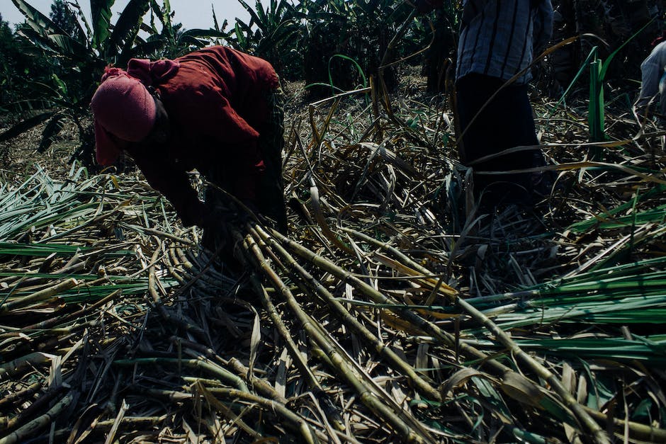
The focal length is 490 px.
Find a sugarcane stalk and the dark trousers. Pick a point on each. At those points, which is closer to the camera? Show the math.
Sugarcane stalk: pixel (389, 302), depth ≈ 181.8 cm
Dark trousers: pixel (495, 129), depth ≈ 249.8 cm
Compare the depths: 181.8 < 249.8
Closer: sugarcane stalk
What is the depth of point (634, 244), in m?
1.864
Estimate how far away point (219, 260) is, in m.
2.623
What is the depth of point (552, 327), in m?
1.758
